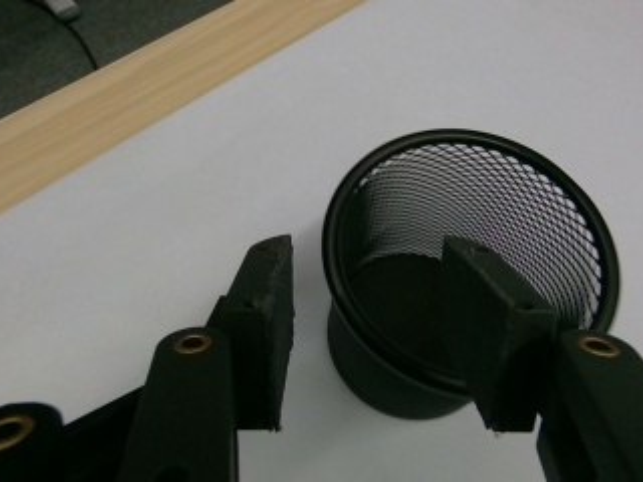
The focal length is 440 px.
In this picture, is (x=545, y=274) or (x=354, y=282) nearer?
(x=545, y=274)

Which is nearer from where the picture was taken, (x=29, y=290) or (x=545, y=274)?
(x=545, y=274)

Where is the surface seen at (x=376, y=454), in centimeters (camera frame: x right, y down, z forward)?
(2.5, 9.6, 19.5)

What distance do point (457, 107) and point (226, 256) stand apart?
0.591 ft

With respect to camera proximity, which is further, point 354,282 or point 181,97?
point 181,97

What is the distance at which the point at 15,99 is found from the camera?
4.391 ft

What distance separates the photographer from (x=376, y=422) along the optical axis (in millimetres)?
202

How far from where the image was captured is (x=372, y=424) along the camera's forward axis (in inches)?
7.91

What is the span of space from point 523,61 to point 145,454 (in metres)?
0.34

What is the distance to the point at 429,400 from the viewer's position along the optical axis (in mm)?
174

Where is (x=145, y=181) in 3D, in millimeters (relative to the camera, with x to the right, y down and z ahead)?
(-106, -36, 266)

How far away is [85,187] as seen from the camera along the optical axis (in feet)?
0.87

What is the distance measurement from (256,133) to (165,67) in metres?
0.10

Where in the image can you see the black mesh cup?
[402, 310]

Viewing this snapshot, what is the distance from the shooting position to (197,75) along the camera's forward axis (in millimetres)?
309

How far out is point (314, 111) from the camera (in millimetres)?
291

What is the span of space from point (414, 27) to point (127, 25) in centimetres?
145.6

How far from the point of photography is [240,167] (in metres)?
0.27
